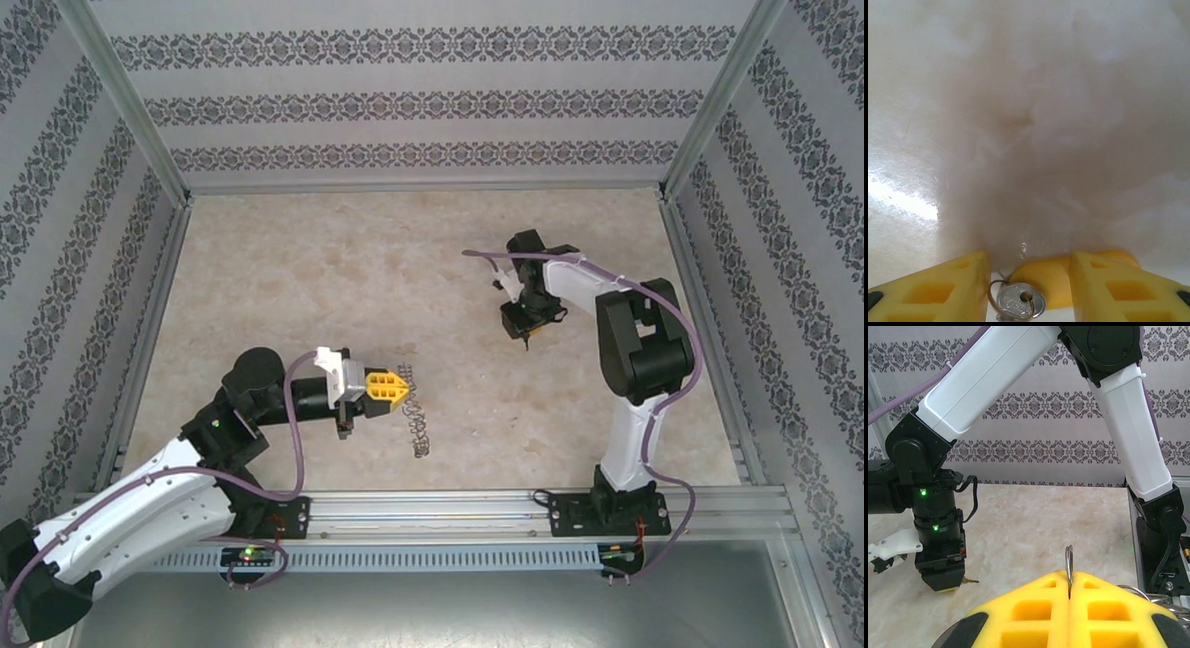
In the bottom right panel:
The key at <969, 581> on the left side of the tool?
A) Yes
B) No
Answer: A)
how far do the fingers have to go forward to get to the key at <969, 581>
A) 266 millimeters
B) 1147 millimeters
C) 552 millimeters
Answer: A)
